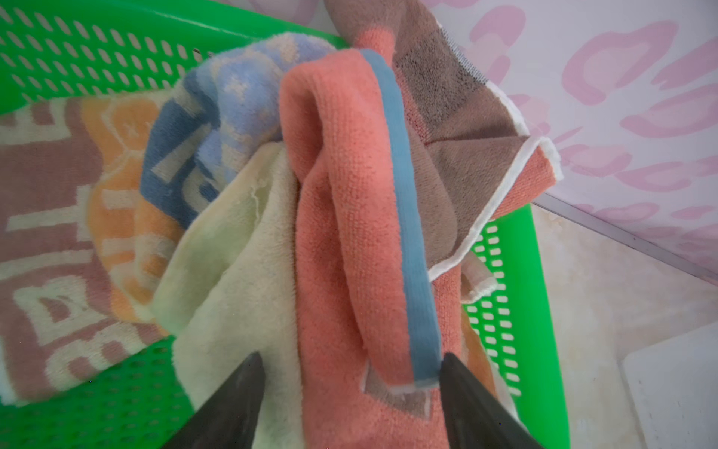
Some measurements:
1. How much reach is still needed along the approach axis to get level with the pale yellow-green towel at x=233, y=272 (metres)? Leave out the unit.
0.022
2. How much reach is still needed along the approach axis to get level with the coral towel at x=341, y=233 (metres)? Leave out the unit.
0.025
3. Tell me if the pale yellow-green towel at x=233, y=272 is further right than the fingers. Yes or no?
No
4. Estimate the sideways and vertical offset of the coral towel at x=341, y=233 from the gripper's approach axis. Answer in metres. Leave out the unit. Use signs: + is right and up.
-0.002, 0.041
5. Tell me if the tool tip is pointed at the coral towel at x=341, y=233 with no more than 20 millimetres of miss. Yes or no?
No
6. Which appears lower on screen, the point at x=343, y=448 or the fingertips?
The point at x=343, y=448
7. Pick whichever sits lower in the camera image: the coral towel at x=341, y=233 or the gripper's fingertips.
The gripper's fingertips
